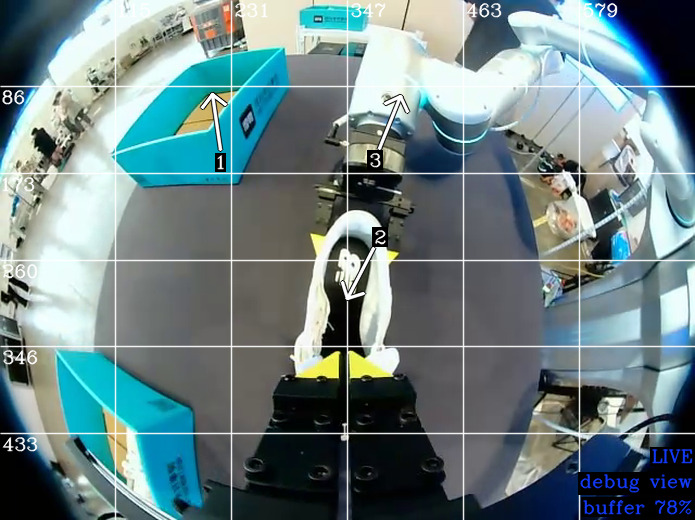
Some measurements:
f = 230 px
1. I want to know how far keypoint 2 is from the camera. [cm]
29.7 centimetres
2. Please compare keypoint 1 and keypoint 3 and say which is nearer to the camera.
keypoint 3
